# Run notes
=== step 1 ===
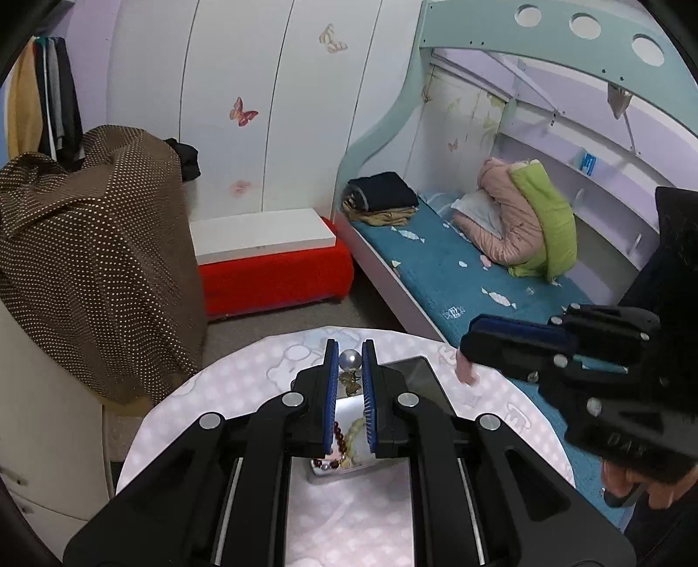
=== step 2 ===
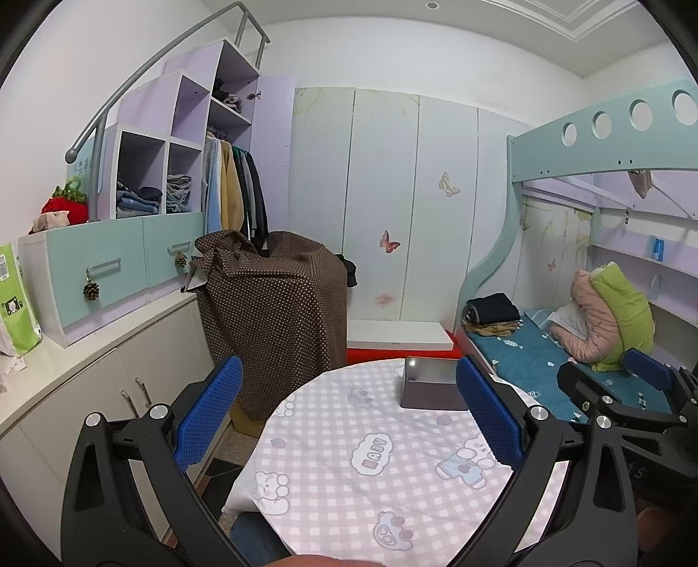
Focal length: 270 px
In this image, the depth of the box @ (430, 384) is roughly 18 inches.
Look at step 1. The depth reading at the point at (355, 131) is 46 inches.
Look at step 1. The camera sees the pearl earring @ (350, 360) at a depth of 5 inches.
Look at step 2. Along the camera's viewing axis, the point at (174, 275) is 33 inches out.
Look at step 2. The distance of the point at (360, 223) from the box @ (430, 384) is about 48 inches.
